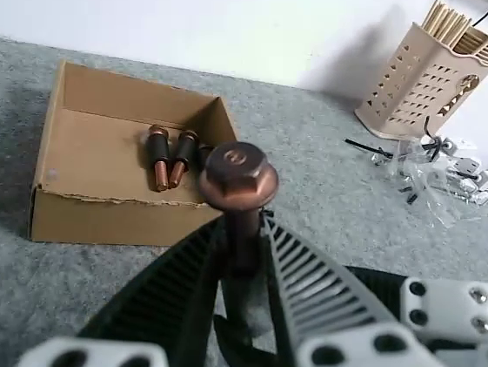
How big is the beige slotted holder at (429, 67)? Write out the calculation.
Real size ≈ 14.1 cm
Edges: (390, 137), (451, 49)
Apparent size = √((451 − 390)² + (137 − 49)²) = 107 px
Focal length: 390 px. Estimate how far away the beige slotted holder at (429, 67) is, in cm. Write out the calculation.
Depth = focal length × real size ÷ apparent size = 390 × 14.1 ÷ 107 = 51.4 cm
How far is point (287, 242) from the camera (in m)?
0.113
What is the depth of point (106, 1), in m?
0.430
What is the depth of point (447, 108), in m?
0.572
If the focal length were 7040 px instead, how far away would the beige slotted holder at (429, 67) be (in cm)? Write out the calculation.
Depth = focal length × real size ÷ apparent size = 7040 × 14.1 ÷ 107 = 927.7 cm
